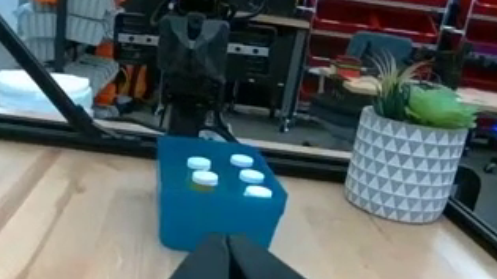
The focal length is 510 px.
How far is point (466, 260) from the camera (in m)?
0.558
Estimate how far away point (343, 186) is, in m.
0.758
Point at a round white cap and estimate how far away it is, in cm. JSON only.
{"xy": [256, 191], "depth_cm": 50.4}
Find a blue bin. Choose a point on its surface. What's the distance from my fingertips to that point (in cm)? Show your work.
Where the fingertips would meet: pixel (223, 252), depth ~ 10.9 cm
Blue bin: pixel (196, 212), depth ~ 48.4 cm
Ahead = object depth - fingertip depth = 48.4 - 10.9 = 37.5 cm
Right of the fingertips ~ 1.1 cm
Down from the fingertips ~ 2.6 cm
Straight-line distance = sqrt(ahead**2 + right**2 + down**2) = sqrt(37.5**2 + 1.1**2 + 2.6**2) = 37.6 cm
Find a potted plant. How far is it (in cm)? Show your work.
Pixel: (417, 122)
Edges: (392, 219), (426, 83)
Size in pixels = sqrt((426 - 392)**2 + (219 - 83)**2) = 140 px
Physical size ~ 17.6 cm
Depth = focal length * physical size / size in pixels = 510 * 17.6 / 140 = 64.1 cm
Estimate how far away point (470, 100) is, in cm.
252.6
